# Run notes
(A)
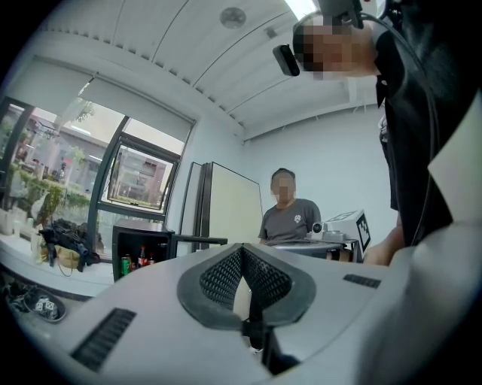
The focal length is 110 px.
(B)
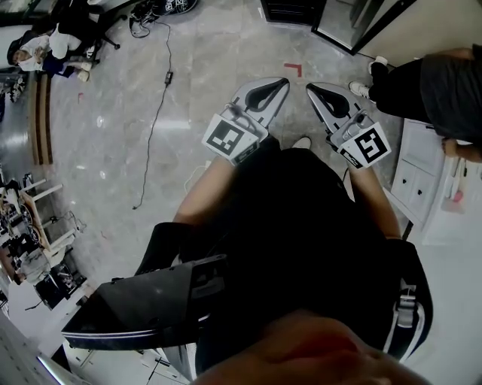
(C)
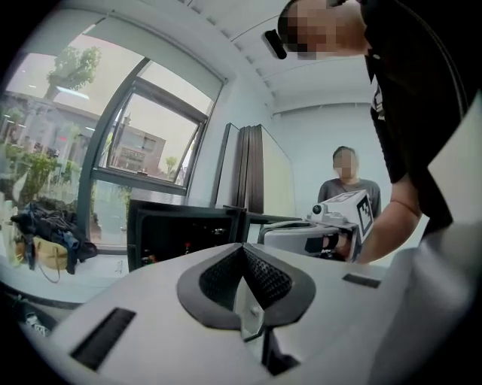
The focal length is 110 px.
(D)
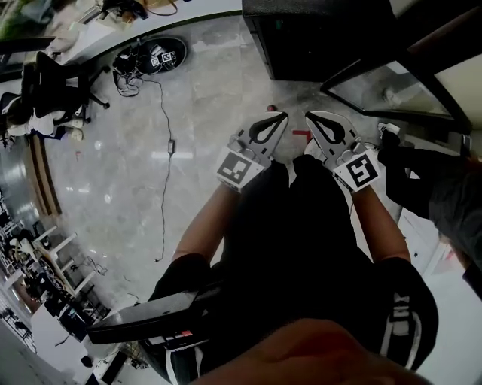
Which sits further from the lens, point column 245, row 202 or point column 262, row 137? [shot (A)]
Point column 262, row 137.
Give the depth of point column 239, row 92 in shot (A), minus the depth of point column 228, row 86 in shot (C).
0.26m.
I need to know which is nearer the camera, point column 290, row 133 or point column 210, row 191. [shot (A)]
Point column 210, row 191.
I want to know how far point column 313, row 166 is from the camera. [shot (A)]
1.35m.
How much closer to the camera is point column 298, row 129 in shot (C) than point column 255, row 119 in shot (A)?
0.31m.
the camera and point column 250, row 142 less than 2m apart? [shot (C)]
Yes.
